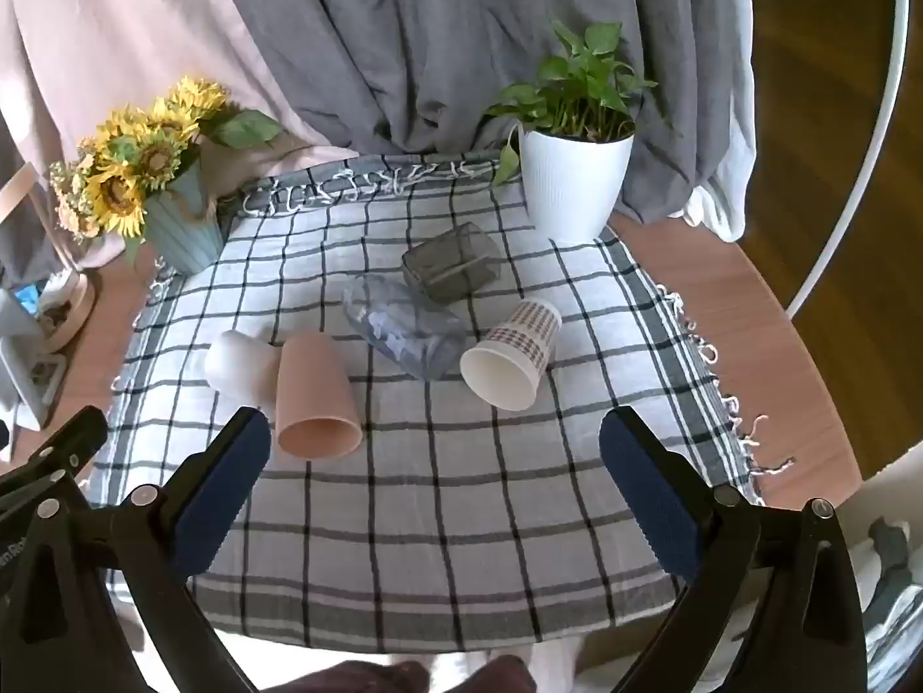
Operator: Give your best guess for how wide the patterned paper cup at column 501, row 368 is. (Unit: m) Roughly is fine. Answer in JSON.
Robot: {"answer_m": 0.06}
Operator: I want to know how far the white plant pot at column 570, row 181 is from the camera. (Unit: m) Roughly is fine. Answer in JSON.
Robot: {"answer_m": 0.41}
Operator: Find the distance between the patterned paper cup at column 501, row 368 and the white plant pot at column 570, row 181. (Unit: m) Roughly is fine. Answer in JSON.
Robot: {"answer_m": 0.23}
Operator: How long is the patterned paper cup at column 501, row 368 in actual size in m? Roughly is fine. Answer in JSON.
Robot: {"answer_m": 0.10}
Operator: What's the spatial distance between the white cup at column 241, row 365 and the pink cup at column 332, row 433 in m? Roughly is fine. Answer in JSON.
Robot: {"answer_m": 0.11}
